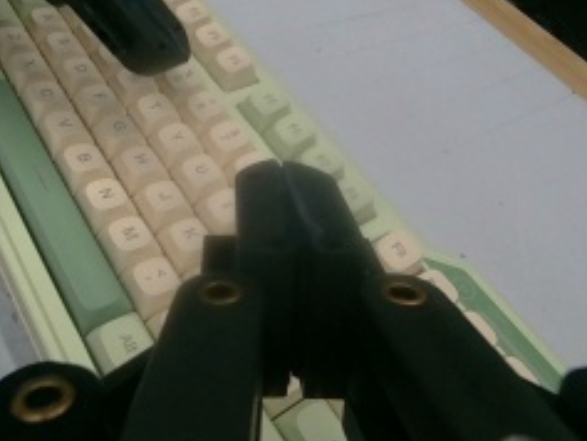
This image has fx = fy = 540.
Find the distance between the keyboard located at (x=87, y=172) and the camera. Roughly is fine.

0.19 metres

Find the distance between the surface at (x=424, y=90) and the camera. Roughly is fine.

0.35 metres

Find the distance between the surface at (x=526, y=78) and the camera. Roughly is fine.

0.39 metres

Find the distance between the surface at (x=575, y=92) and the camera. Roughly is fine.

0.40 metres

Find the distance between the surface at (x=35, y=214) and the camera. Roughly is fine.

0.18 metres

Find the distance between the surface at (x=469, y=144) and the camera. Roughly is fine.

0.33 metres

